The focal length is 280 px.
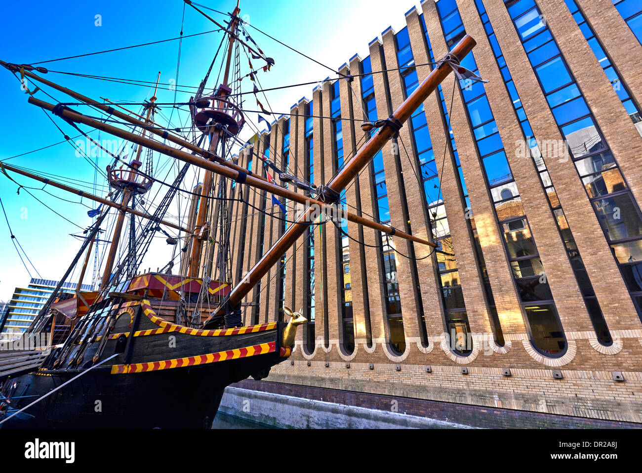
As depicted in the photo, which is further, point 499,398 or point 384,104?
point 384,104

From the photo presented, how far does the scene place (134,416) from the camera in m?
7.71

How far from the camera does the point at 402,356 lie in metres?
12.8

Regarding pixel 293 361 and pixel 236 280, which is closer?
pixel 293 361

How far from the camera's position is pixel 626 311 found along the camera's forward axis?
870cm

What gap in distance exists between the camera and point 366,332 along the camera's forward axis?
577 inches

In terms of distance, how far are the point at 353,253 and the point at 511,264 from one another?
7.61 meters

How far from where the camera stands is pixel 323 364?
51.6 feet

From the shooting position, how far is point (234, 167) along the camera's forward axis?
9.38m

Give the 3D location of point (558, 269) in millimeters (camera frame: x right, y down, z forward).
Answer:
(8436, 1174, 10078)

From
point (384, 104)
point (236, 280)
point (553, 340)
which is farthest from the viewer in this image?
point (236, 280)

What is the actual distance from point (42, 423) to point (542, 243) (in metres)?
18.5

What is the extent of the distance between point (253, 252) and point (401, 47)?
18.0 metres

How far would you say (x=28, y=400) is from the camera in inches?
436

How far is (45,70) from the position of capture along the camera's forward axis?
26.5 ft

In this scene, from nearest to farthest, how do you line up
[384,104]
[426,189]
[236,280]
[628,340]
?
[628,340]
[426,189]
[384,104]
[236,280]

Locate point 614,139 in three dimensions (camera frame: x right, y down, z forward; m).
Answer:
(10.13, -3.34, 9.80)

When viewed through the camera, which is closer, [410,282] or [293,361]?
[410,282]

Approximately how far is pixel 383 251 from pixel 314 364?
7.55 metres

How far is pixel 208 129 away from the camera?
15516 mm

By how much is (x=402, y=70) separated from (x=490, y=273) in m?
13.0

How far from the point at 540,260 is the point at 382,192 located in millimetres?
8246

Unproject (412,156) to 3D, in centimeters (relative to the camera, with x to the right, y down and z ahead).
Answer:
(495, -430, 1535)
